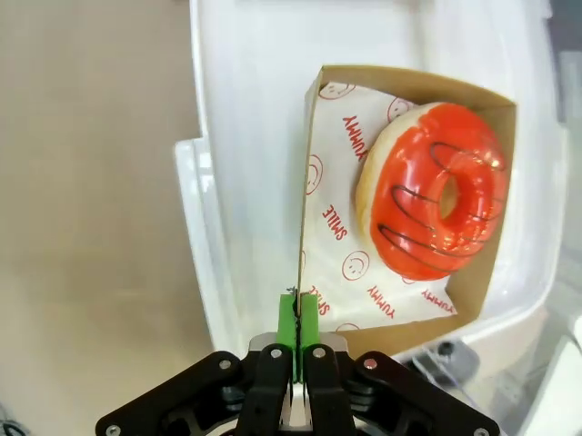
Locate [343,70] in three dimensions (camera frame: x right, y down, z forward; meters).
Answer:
(0.024, -0.072, 0.140)

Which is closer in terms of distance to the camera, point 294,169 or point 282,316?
point 282,316

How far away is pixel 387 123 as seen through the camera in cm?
16.2

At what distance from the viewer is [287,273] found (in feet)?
0.70

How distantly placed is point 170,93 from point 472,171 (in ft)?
0.57

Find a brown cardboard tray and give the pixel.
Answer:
[309, 209]

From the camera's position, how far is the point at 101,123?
0.17 metres

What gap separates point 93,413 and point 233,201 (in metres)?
0.24

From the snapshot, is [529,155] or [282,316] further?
[529,155]

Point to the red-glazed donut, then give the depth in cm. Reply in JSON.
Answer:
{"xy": [436, 190], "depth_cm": 14.2}

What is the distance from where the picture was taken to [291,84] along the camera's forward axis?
0.607 ft

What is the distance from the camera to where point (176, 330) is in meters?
0.22

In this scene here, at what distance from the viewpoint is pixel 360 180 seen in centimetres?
16.2

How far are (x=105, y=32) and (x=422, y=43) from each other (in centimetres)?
21.1

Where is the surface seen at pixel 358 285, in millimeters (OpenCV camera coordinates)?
(39, 36, 190)

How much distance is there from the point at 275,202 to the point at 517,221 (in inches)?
8.54

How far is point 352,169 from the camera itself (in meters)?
0.17

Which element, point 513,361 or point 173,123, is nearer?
point 173,123

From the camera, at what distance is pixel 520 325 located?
0.951ft
